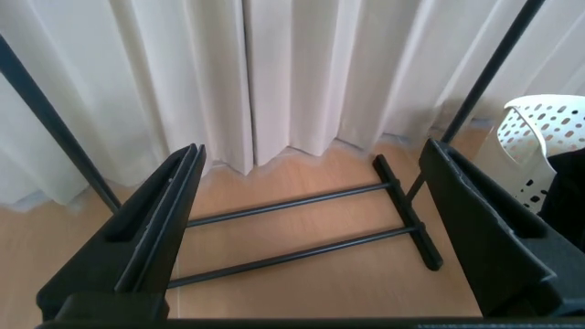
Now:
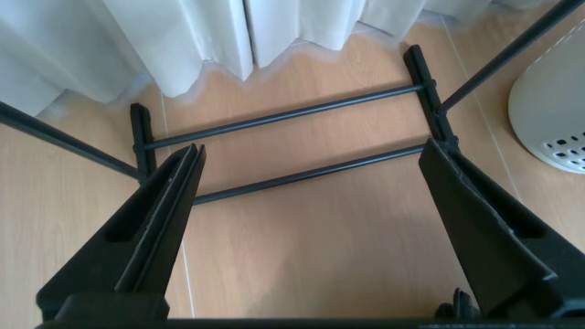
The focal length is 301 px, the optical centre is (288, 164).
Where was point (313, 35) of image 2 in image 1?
[300, 143]
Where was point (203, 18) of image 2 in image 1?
[221, 129]
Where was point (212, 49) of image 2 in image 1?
[222, 151]
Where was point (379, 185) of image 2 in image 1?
[362, 265]
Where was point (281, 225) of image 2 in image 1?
[274, 302]
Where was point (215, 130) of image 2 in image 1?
[218, 217]
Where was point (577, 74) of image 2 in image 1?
[494, 169]
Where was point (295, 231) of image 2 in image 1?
[288, 308]
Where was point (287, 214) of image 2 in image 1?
[280, 292]
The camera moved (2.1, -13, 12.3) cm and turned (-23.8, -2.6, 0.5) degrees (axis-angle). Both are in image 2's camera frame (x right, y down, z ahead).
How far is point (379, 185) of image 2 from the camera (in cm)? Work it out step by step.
Match in image 1: (362, 265)
Lens distortion: small
With the camera's turn undone = (362, 265) rotated by (23.8, 2.6, -0.5) degrees = (373, 136)
Parallax in y = 136 - 185 = -49 px
Pixels from centre = 136 - 164 = -28 px
Depth = (focal length · move down - pixels from centre · move ahead) / parallax = (301 · (-13) - (-28) · 12.3) / (-49) = (-3913 - (-344.4)) / (-49) = -3568.6 / (-49) = 72.8 cm
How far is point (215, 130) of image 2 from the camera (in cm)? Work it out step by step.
Match in image 1: (218, 217)
Lens distortion: small
With the camera's turn undone = (218, 217) rotated by (23.8, 2.6, -0.5) degrees = (231, 91)
Parallax in y = 91 - 130 = -39 px
Pixels from centre = 91 - 164 = -73 px
Depth = (focal length · move down - pixels from centre · move ahead) / parallax = (301 · (-13) - (-73) · 12.3) / (-39) = (-3913 - (-897.9)) / (-39) = -3015.1 / (-39) = 77.3 cm
